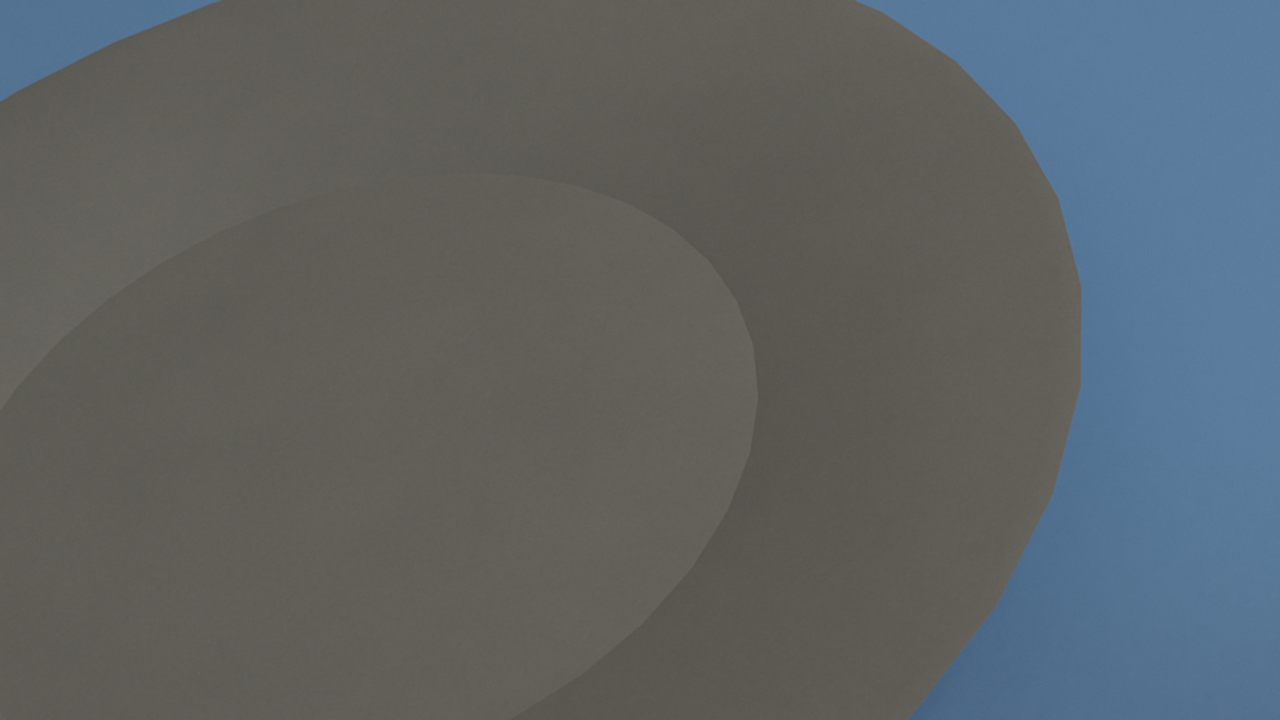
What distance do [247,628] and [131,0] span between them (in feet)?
0.563

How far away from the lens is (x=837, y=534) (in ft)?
0.895

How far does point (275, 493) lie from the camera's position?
0.310 m

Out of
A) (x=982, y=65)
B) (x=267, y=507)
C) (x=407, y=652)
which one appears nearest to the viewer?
(x=407, y=652)

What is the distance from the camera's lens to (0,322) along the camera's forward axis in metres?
0.346

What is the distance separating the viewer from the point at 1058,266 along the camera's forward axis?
290mm

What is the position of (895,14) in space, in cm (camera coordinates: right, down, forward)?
(4.2, -5.7, 36.7)

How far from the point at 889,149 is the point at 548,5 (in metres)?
0.073

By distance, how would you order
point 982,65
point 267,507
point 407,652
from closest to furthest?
point 407,652 < point 267,507 < point 982,65

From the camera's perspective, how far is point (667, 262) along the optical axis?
328 millimetres

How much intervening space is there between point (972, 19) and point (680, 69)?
0.165 ft

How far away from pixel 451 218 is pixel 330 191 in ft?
0.079

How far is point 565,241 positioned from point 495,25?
4.9 cm

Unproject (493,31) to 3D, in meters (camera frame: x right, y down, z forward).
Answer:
(-0.024, -0.054, 0.365)

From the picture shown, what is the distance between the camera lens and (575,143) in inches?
13.74

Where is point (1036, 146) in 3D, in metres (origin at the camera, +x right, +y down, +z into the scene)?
(0.059, -0.032, 0.335)

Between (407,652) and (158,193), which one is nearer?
(407,652)

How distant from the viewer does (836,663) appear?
0.834ft

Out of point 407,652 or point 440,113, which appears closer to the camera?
point 407,652

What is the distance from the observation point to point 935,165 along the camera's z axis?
0.314 meters

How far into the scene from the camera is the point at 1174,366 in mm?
296

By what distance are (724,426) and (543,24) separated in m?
0.093

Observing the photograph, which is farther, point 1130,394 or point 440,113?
point 440,113
